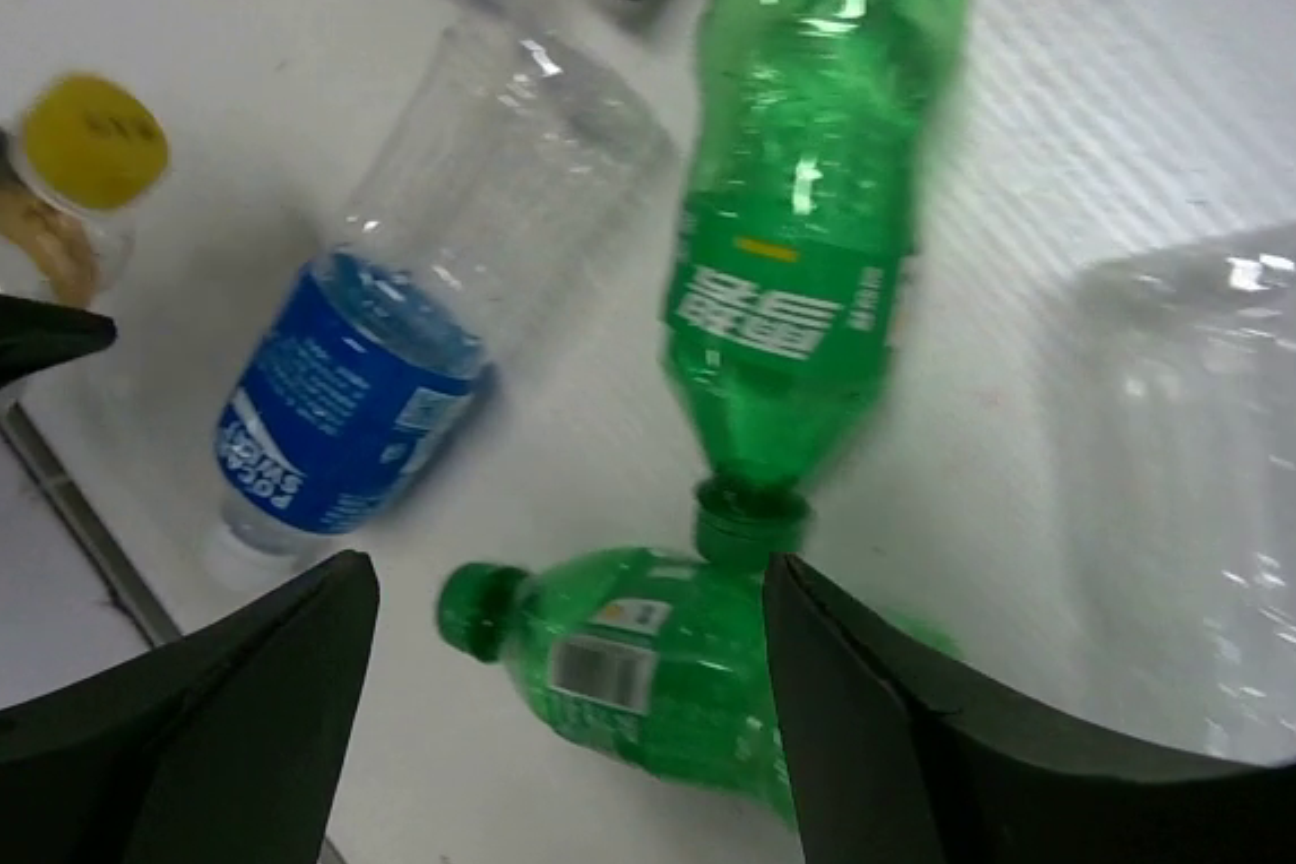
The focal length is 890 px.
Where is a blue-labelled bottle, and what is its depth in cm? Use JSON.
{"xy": [519, 145], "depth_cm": 28.6}
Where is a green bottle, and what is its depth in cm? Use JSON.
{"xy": [828, 41], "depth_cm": 19.3}
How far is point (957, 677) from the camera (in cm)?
9.3
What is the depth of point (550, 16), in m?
0.28
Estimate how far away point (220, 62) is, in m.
0.33
